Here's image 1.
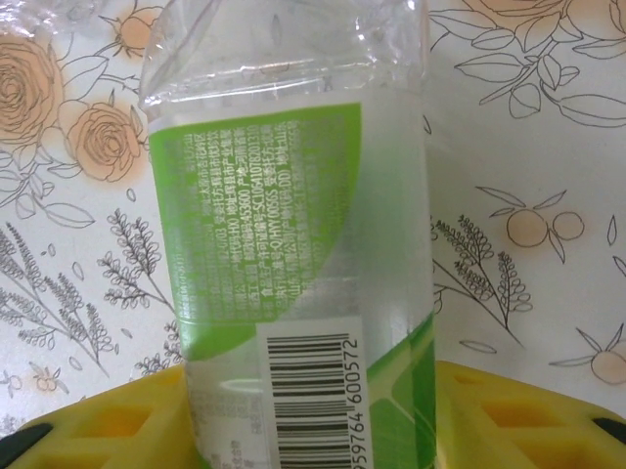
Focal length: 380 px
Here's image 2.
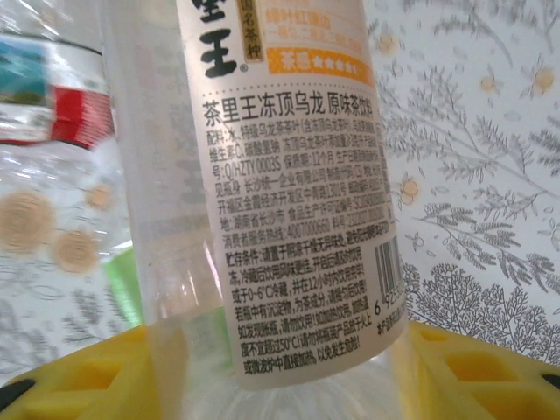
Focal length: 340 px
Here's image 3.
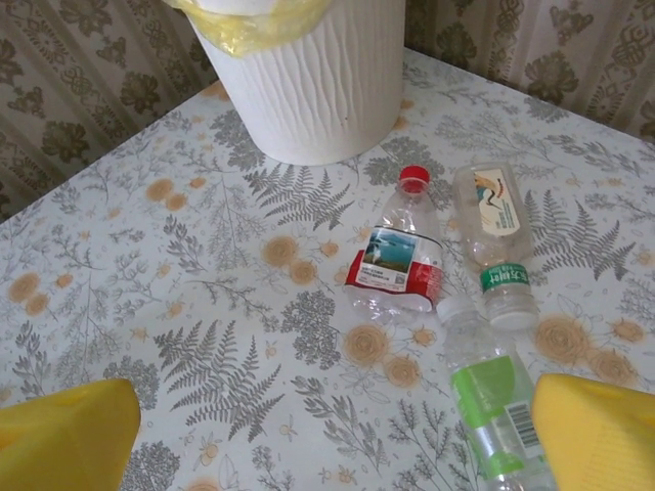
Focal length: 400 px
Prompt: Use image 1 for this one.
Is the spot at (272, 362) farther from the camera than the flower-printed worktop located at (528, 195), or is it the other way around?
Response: The flower-printed worktop located at (528, 195)

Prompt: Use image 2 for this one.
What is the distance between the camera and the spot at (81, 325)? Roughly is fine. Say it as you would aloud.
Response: Twenty-one centimetres

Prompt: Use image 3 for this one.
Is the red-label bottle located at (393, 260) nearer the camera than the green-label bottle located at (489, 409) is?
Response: No

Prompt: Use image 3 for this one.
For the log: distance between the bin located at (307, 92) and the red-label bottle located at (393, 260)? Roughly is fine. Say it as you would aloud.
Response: Twenty centimetres

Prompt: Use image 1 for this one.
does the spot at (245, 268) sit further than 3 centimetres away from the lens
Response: Yes

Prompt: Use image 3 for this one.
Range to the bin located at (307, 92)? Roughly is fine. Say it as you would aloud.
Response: Forty-two centimetres

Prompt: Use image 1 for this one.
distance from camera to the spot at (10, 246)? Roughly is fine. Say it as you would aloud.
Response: Fourteen centimetres

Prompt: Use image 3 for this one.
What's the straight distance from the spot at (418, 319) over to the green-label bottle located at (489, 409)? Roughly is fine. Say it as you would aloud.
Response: Twelve centimetres

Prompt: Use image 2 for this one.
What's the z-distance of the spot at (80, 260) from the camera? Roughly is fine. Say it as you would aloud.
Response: Twenty-two centimetres

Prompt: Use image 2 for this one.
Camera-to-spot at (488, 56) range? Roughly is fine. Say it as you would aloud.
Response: Twenty-five centimetres

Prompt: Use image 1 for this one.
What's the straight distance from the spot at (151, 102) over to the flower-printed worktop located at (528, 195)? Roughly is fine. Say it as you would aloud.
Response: Ten centimetres

